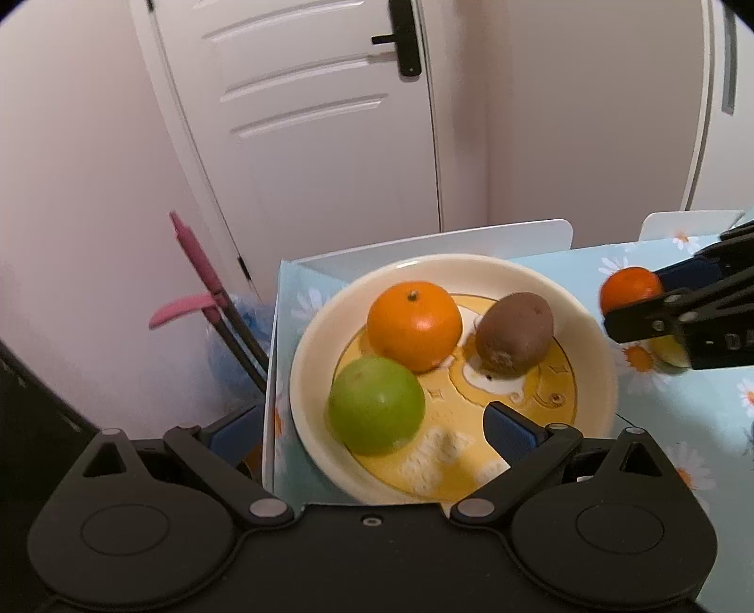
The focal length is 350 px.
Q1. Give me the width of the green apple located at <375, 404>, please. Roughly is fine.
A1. About 2 inches

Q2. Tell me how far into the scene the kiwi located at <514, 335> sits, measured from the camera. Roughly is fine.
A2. About 8 inches

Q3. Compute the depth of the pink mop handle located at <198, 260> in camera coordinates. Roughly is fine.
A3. About 15 inches

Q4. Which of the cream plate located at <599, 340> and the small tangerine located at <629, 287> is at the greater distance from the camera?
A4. The cream plate

